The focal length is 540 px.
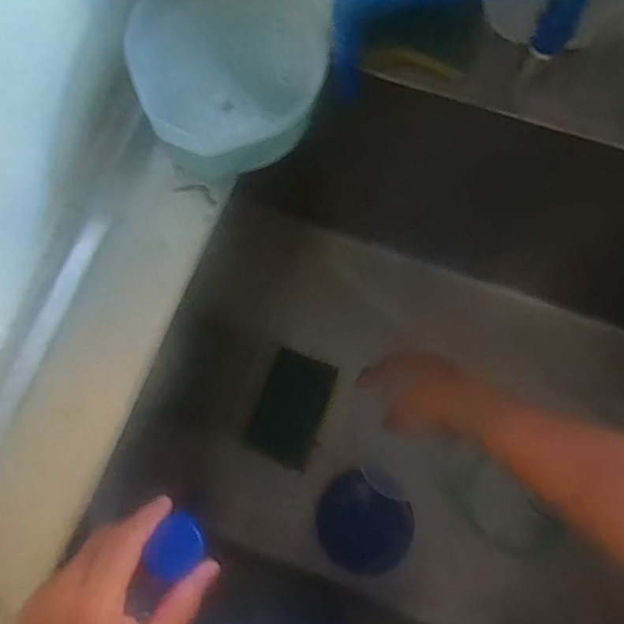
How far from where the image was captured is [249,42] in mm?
404

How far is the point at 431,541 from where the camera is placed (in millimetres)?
757

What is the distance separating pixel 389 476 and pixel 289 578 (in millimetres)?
171

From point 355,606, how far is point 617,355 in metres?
0.482

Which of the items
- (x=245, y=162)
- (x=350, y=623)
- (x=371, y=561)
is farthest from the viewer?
(x=371, y=561)

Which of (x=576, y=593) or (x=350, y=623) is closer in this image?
(x=350, y=623)

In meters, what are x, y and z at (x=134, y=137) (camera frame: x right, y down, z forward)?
(-0.144, -0.141, 0.434)

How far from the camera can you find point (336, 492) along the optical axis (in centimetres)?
70.6

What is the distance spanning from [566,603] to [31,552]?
723 millimetres

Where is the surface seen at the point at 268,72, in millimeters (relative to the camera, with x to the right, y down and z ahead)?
(-33, -181, 400)

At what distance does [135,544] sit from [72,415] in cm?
10.6

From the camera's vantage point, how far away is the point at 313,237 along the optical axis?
810 millimetres

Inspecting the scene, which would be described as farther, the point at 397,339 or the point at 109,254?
the point at 397,339

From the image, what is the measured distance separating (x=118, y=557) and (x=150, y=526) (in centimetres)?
2.8

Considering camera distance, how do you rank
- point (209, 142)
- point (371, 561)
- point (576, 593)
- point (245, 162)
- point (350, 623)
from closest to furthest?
point (209, 142), point (245, 162), point (350, 623), point (371, 561), point (576, 593)

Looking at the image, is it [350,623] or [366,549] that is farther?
[366,549]

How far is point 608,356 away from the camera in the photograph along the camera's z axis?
0.762 metres

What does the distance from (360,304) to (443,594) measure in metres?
0.405

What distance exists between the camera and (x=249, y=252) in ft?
2.630

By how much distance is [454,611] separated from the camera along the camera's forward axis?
73.4cm

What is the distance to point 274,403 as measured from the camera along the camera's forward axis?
0.716m

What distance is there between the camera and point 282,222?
2.638ft

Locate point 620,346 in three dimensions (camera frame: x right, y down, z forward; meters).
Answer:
(0.430, 0.048, 0.762)
